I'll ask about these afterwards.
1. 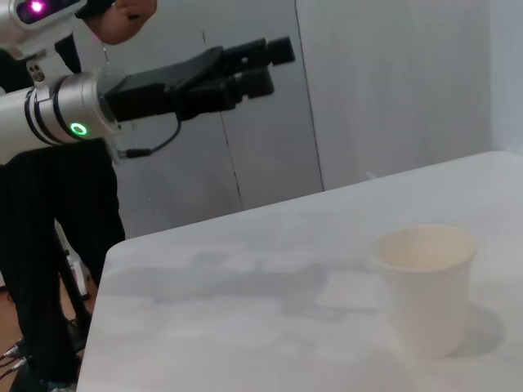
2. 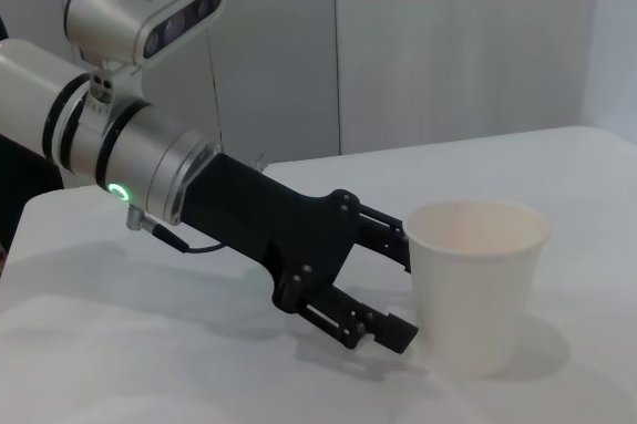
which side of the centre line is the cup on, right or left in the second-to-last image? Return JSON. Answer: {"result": "right"}
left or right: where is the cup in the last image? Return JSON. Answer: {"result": "right"}
